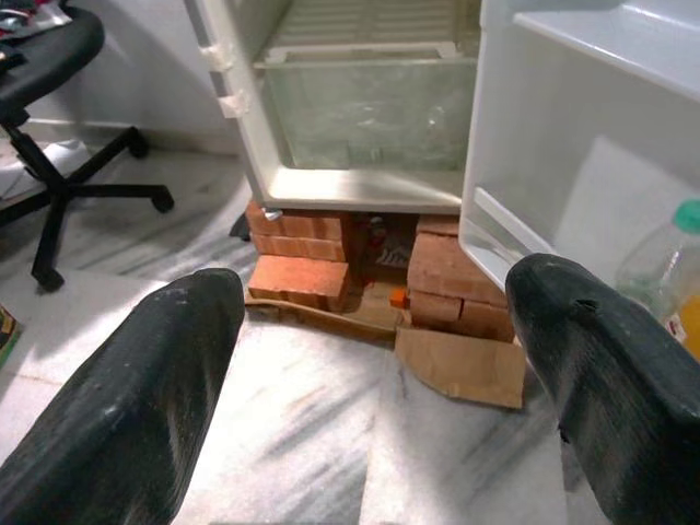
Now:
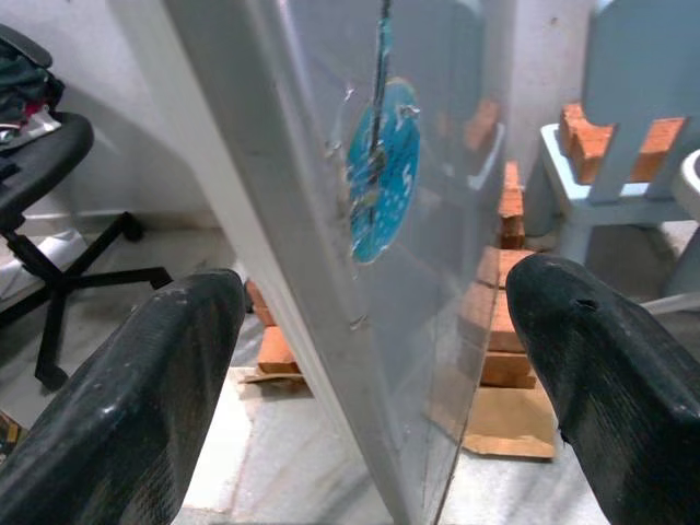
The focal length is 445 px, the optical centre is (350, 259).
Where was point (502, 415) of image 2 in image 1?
[476, 363]
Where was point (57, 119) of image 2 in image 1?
[67, 14]
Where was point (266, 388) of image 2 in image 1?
[253, 313]
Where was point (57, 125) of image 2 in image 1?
[67, 19]
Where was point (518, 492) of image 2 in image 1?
[480, 435]
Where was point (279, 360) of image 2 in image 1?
[269, 287]
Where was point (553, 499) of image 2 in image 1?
[511, 445]
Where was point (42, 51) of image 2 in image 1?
out of view
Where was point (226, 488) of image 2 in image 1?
hidden
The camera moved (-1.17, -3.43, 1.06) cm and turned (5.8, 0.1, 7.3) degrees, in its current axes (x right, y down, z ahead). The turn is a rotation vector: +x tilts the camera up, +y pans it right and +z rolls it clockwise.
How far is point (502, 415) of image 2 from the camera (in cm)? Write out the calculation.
In image 1: (476, 363)
Lens distortion: small
Without the rotation = (476, 363) rotated by (-5.8, -0.1, -7.3) degrees = (494, 394)
Parallax in y = 394 − 415 = -21 px
Pixels from centre = 394 − 259 = 135 px
Depth = (focal length × move down − pixels from centre × move ahead) ÷ parallax = (445 × (-3.43) − 135 × 1.06) ÷ (-21) = (-1526.35 − 143.1) ÷ (-21) = -1669.45 ÷ (-21) = 79.5 cm
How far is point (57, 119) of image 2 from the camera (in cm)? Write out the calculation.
In image 1: (67, 14)
Lens distortion: small
Without the rotation = (67, 14) rotated by (-5.8, -0.1, -7.3) degrees = (54, 105)
Parallax in y = 105 − 119 = -14 px
Pixels from centre = 105 − 259 = -154 px
Depth = (focal length × move down − pixels from centre × move ahead) ÷ parallax = (445 × (-3.43) − (-154) × 1.06) ÷ (-14) = (-1526.35 − (-163.24)) ÷ (-14) = -1363.11 ÷ (-14) = 97.4 cm
